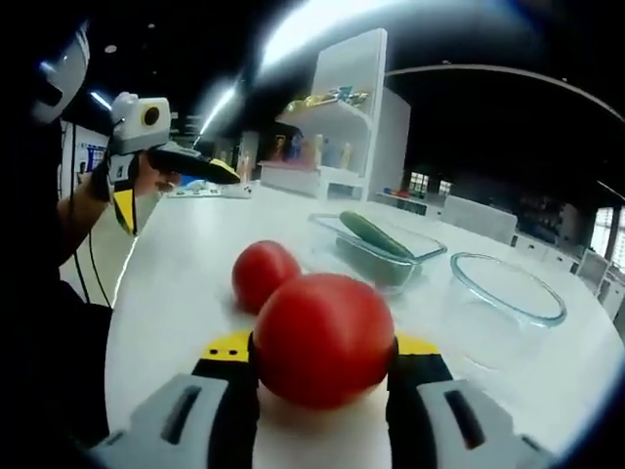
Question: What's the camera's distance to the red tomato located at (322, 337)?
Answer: 68 mm.

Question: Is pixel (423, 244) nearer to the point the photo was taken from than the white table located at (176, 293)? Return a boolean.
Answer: false

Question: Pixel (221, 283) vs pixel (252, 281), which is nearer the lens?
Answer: Pixel (252, 281) is nearer the lens.

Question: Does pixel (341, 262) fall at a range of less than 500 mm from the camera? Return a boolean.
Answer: true

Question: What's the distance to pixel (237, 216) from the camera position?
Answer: Estimated at 500 mm.

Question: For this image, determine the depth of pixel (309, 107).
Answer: About 1051 mm from the camera.

